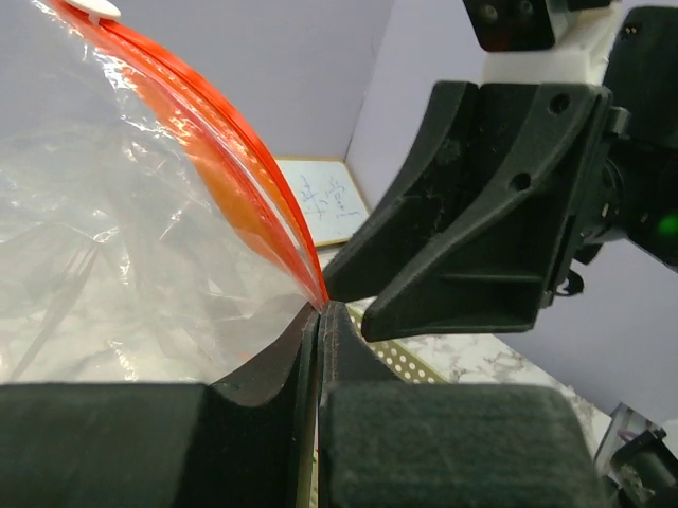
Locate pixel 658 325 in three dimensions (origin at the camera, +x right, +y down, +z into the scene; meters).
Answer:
(0.497, 0.104, 0.646)

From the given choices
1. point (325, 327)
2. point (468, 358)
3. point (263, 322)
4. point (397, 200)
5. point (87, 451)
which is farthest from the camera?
point (468, 358)

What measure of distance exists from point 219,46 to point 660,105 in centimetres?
65.2

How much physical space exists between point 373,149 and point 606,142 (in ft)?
2.747

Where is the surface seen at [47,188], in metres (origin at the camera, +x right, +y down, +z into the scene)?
(-0.114, -0.027, 0.158)

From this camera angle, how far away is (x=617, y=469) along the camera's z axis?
424mm

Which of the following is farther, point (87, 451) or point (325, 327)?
point (325, 327)

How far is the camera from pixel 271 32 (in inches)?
28.26

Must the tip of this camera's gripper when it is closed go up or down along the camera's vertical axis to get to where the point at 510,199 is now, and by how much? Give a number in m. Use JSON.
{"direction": "up", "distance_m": 0.041}

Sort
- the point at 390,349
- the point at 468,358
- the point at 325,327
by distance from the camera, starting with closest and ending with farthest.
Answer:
1. the point at 325,327
2. the point at 390,349
3. the point at 468,358

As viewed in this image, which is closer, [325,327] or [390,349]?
[325,327]

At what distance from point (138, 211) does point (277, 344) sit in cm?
9.3

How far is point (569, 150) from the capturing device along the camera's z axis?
0.510 feet

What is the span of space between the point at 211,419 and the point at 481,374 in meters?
0.701

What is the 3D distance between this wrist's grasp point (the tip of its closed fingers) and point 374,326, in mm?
19

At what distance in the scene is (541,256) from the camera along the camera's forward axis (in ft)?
0.549

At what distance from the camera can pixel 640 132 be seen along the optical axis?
0.200m

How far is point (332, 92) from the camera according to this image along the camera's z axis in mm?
890

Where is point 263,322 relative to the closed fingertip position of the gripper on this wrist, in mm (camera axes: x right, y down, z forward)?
(-22, 5, 5)

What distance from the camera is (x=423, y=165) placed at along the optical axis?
18.7cm

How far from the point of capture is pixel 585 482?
0.094 feet

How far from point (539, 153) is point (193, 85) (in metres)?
0.121

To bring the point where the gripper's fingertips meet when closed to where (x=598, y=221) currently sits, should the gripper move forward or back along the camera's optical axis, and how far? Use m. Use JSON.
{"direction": "forward", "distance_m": 0.048}

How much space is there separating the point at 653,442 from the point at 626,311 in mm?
323

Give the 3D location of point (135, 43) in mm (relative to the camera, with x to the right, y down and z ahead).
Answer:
(-61, -64, 121)

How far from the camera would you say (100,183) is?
156mm
